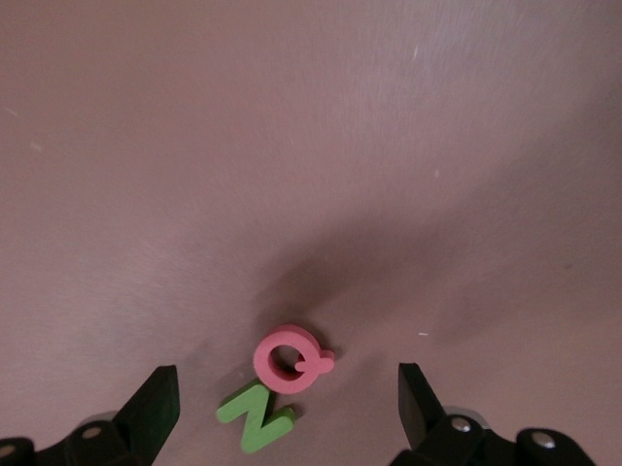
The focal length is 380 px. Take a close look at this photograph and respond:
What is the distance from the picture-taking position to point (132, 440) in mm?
112

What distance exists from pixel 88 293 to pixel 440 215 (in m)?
0.182

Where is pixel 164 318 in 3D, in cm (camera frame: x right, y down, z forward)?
(-7.7, 4.4, 19.4)

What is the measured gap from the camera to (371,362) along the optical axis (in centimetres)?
18.5

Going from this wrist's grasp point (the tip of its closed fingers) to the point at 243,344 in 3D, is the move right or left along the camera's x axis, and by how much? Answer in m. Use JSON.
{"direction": "left", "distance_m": 0.025}

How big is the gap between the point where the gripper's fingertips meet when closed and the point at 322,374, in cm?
3.1

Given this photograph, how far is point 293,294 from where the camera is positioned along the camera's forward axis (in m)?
0.184

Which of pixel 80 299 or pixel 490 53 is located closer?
pixel 490 53

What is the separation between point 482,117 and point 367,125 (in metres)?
0.050

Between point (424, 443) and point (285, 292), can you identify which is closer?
point (424, 443)

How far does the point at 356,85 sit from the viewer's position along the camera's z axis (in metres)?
0.166

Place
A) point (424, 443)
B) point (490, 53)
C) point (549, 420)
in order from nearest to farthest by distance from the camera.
point (424, 443) < point (490, 53) < point (549, 420)

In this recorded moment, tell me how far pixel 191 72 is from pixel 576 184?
18.0cm

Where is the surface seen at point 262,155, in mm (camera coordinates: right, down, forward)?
(-23, -37, 176)

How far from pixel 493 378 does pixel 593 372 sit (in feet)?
0.147

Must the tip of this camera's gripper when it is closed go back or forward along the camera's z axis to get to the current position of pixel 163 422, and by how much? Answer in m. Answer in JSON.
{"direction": "back", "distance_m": 0.031}

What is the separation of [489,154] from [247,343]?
145 millimetres

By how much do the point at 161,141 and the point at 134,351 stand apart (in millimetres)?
111

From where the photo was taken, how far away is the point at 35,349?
0.205 metres

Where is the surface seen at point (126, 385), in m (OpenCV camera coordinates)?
(-0.101, 0.082, 0.203)

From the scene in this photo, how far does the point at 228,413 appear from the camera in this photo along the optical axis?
0.622 feet

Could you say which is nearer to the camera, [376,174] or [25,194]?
[376,174]

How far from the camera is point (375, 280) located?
0.178 m

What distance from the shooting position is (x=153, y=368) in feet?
0.653

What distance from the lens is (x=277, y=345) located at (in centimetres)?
18.1

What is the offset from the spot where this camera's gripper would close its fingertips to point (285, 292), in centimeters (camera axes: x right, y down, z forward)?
(-0.3, -3.1, 2.0)

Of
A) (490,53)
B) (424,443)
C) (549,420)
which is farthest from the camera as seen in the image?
(549,420)
